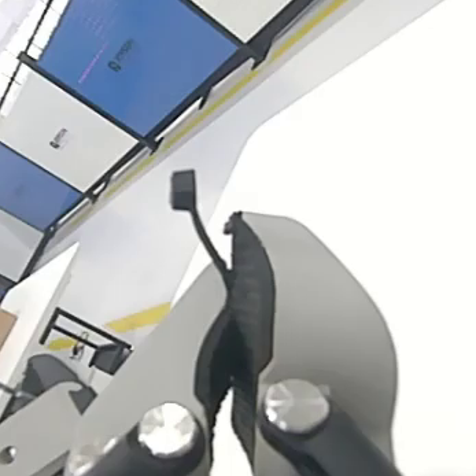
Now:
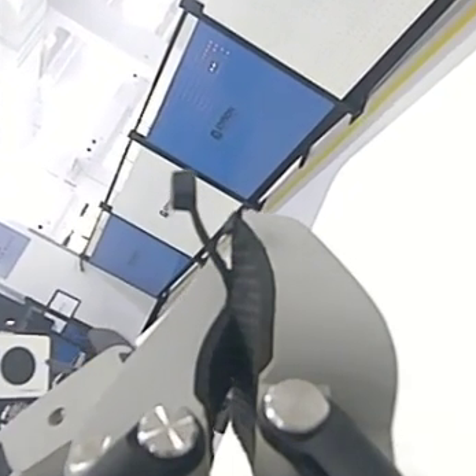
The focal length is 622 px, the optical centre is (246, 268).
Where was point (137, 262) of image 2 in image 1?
[24, 194]
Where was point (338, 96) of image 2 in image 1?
[242, 40]
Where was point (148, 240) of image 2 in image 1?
[36, 171]
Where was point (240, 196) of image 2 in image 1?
[136, 133]
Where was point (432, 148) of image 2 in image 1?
[352, 130]
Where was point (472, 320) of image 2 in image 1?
[388, 306]
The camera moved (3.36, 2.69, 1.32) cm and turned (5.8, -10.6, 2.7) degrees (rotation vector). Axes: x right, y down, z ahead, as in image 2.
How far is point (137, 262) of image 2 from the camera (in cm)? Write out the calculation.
Same point in image 1: (24, 194)
Lens distortion: small
With the camera's turn undone = (24, 194) rotated by (-5.8, 10.6, -2.7) degrees = (146, 267)
Shift in x = 146 - 137 = 9 px, too small to triangulate
Depth ≈ 525.3 cm
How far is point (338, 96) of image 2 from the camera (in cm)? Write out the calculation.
Same point in image 1: (242, 40)
Lens distortion: small
With the camera's turn undone = (242, 40) rotated by (-5.8, 10.6, -2.7) degrees = (347, 104)
Shift in x = 347 - 338 = 9 px, too small to triangulate
Depth ≈ 316.1 cm
